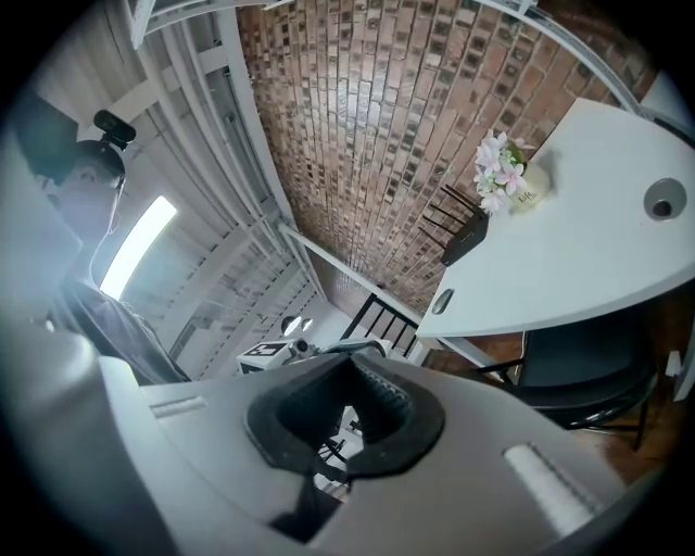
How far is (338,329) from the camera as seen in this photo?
437.0 cm

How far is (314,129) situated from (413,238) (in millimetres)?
934

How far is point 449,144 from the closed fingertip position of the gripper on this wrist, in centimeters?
77.9

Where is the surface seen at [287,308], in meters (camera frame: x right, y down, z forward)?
(-1.858, 1.046, 4.475)

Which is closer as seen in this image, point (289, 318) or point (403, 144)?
point (403, 144)

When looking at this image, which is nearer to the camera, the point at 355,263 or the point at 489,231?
the point at 489,231

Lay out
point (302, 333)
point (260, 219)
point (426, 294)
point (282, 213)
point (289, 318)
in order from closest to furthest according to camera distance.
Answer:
point (426, 294)
point (260, 219)
point (282, 213)
point (289, 318)
point (302, 333)

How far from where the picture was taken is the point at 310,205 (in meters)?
1.576

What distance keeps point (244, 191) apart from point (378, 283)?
1.913 meters

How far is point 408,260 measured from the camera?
1290 millimetres

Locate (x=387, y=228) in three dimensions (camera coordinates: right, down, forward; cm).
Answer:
(25.6, -32.0, 115.3)

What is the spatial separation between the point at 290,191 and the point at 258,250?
5.310ft

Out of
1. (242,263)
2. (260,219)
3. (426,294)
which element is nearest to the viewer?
(426,294)

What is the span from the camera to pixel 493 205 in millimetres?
316

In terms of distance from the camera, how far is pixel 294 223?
219.4 cm

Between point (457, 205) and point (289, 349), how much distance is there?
0.873 meters

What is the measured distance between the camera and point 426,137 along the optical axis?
52.1 centimetres

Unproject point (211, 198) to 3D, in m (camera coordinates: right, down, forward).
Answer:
(-1.627, -0.863, 1.454)

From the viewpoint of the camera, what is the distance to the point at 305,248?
2955 millimetres

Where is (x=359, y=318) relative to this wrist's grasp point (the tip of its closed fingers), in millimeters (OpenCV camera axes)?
(107, 508, 1841)

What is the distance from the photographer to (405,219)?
0.977 metres

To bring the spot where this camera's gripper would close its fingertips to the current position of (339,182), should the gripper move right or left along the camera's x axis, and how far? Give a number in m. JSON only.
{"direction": "left", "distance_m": 0.080}

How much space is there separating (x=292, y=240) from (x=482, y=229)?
8.777 feet

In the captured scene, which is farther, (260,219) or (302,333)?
(302,333)

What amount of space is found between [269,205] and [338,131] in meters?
1.830

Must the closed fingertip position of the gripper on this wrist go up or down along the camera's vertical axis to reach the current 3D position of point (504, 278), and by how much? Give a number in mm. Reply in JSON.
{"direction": "up", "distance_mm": 40}

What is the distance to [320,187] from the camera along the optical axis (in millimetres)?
1223
